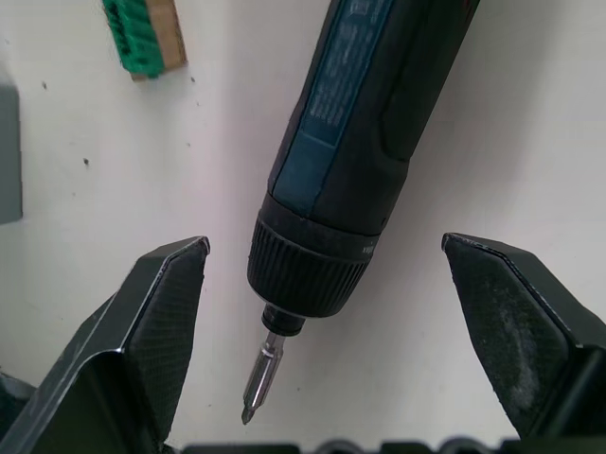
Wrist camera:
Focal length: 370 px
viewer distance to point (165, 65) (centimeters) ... 14.0
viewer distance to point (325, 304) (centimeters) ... 11.2
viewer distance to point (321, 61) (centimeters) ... 9.3
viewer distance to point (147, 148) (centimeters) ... 15.6
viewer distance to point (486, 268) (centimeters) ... 8.2
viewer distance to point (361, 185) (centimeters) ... 9.5
